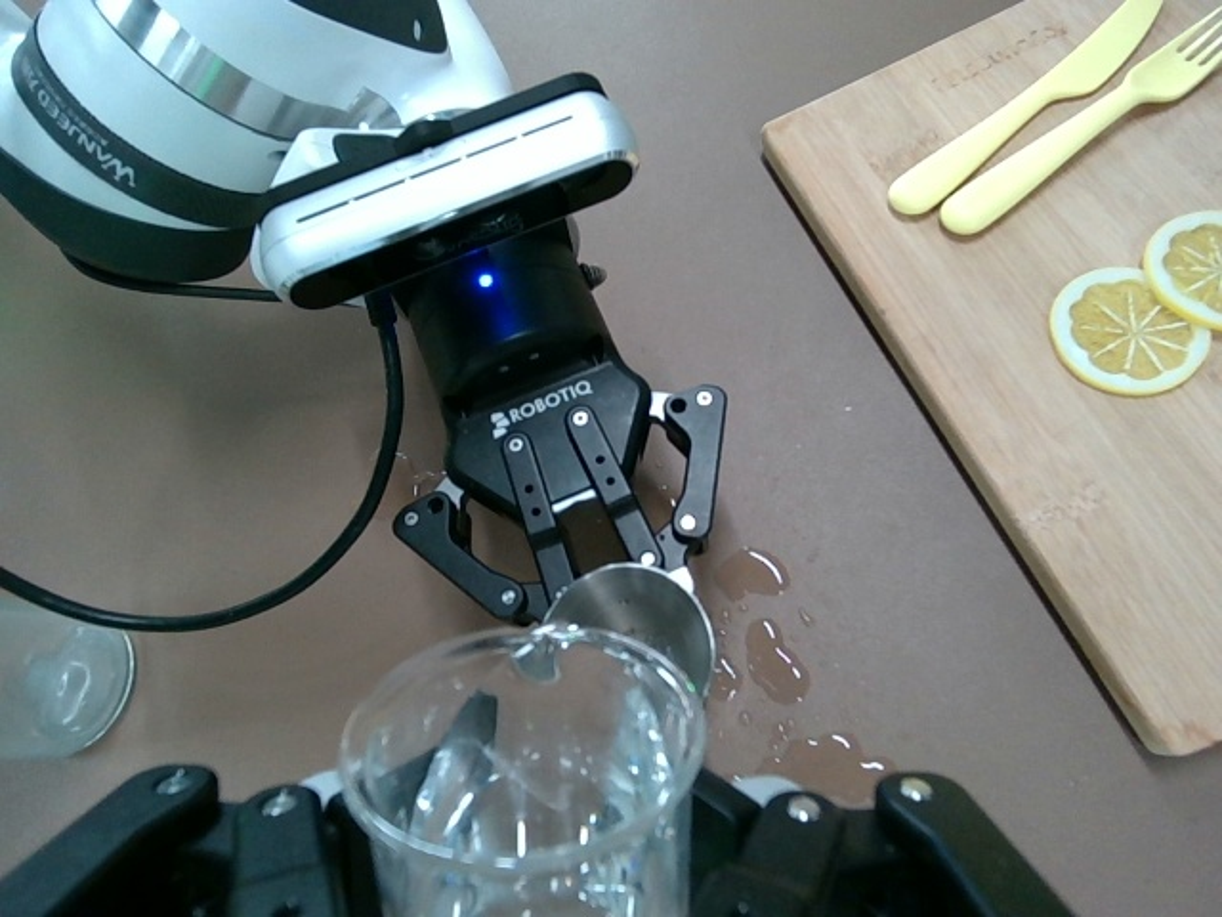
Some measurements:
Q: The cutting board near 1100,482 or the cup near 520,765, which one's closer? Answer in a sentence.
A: Between the cup near 520,765 and the cutting board near 1100,482, the one more in the foreground is the cup.
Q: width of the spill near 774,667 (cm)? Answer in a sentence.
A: From the image, the width of the spill near 774,667 is estimated at 1.9 cm.
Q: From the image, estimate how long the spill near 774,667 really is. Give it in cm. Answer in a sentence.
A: The actual length of the spill near 774,667 is close to 3.4 cm.
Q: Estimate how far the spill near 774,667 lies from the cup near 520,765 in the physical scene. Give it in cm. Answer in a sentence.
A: The cup near 520,765 and the spill near 774,667 sit about 19.0 cm from each other.
